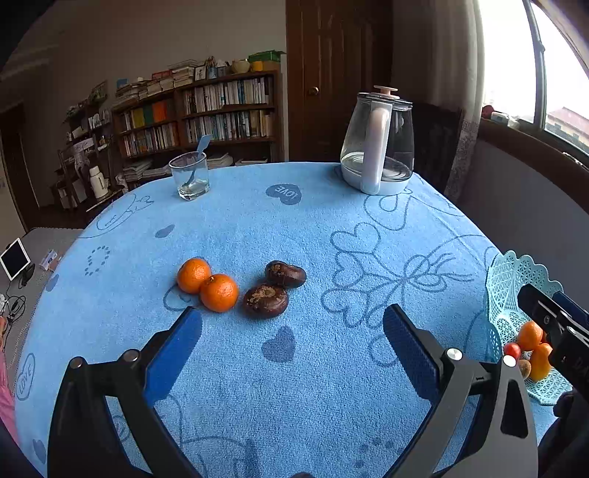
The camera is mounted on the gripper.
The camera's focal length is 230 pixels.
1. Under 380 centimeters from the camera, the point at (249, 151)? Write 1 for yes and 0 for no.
1
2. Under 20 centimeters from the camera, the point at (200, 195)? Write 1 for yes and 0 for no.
0
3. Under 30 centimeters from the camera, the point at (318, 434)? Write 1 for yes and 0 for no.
1
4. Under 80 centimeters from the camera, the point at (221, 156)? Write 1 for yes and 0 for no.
0
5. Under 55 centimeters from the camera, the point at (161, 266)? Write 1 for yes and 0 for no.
1
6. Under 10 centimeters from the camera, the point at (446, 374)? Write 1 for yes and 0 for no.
1
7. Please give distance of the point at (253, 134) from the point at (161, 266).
158.9 centimeters
